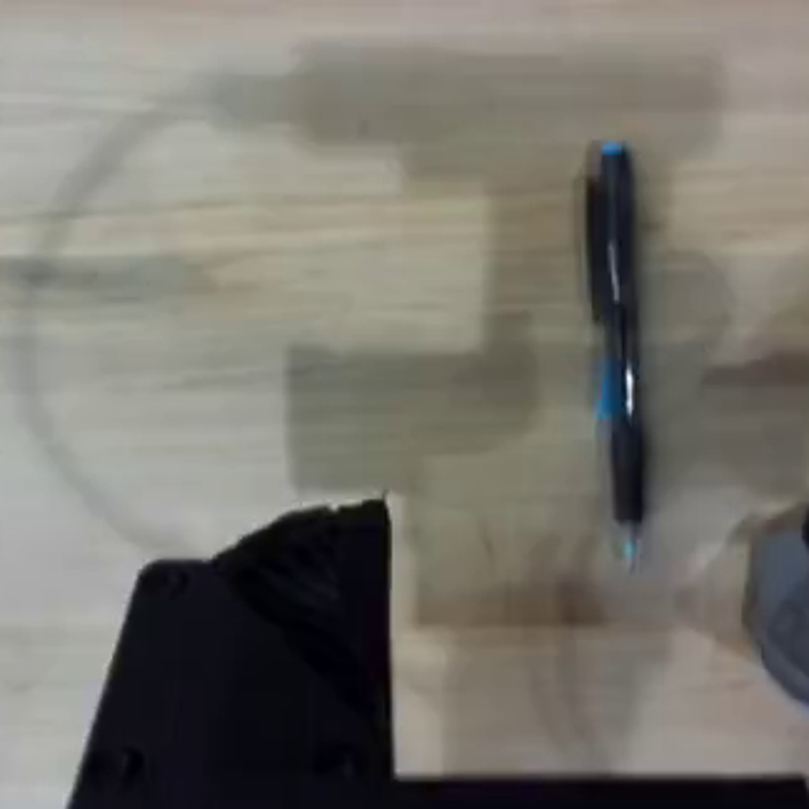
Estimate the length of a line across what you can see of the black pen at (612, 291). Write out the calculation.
True size ≈ 14.6 cm
Endpoints: (606, 143), (624, 557)
Size in the image = √((624 − 606)² + (557 − 143)²) = 414 px
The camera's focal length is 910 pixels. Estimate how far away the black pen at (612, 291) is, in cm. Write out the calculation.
Distance from the camera = focal length × true size / size in the image = 910 × 14.6 / 414 = 32.1 cm
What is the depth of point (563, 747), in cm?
35.5
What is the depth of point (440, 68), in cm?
30.3
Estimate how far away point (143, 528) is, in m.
0.339
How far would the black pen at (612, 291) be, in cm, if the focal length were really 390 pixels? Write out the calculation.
Distance from the camera = focal length × true size / size in the image = 390 × 14.6 / 414 = 13.8 cm
